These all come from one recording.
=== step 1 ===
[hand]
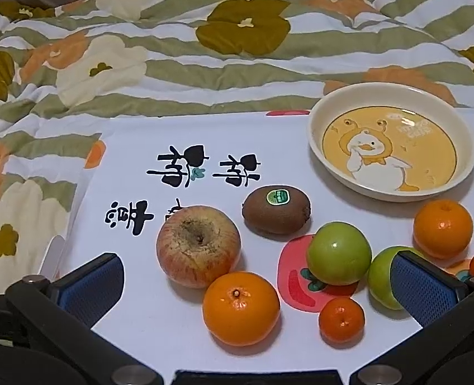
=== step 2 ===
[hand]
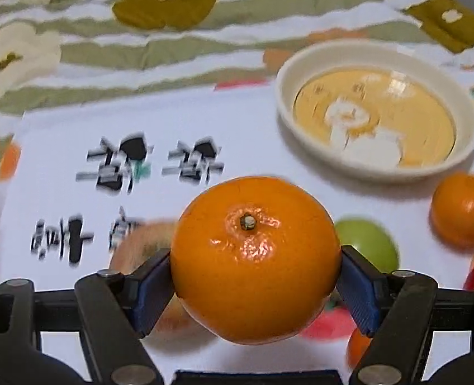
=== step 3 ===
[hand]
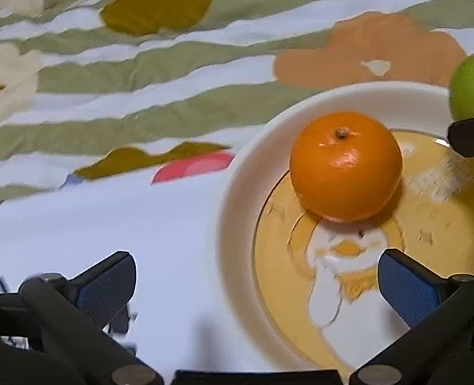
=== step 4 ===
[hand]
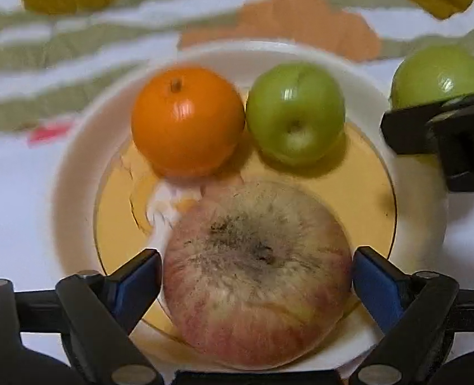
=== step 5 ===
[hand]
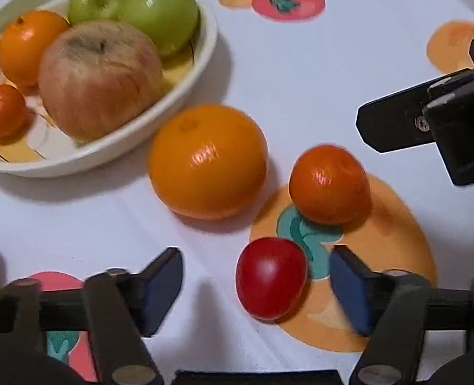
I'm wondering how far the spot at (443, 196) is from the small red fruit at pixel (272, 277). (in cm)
Estimated: 10.8 centimetres.

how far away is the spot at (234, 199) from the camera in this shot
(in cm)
About 19.1 centimetres from the camera.

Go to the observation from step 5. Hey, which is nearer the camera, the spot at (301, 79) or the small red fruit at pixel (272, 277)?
Pretty sure it's the small red fruit at pixel (272, 277).

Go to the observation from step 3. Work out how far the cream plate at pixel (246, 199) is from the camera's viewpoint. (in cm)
Somewhere near 23.8 centimetres.

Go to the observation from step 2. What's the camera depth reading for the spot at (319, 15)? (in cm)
84.5 centimetres.

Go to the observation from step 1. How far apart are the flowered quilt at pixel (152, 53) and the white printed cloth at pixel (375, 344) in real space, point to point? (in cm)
roughly 91.5 centimetres

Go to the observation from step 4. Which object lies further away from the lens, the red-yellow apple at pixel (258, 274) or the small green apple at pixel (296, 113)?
The more distant is the small green apple.

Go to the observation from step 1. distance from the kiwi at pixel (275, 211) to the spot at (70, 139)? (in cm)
Close to 64.7 centimetres.

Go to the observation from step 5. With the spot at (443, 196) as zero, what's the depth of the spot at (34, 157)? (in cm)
Just about 4.2 centimetres.

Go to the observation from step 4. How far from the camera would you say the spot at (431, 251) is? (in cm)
I'd say 16.8 centimetres.

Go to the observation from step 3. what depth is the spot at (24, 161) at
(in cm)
Close to 61.8 centimetres.

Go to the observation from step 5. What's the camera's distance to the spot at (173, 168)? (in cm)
It's roughly 18.8 centimetres from the lens.

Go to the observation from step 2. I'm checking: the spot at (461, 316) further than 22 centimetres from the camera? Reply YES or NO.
NO

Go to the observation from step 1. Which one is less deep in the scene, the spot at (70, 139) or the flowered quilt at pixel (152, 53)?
The spot at (70, 139) is nearer the lens.

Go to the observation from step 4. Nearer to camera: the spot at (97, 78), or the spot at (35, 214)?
That would be the spot at (35, 214).

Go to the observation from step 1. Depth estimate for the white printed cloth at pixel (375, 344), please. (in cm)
32.1 centimetres, roughly.

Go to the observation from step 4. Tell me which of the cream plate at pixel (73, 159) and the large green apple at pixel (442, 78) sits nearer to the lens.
The large green apple is closer.

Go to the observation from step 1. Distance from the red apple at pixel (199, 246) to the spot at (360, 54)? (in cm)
It's about 76.2 centimetres.

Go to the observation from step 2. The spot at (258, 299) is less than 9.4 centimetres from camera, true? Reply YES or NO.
NO

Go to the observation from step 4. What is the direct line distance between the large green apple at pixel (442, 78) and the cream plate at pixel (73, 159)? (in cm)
My estimate is 18.8 centimetres.

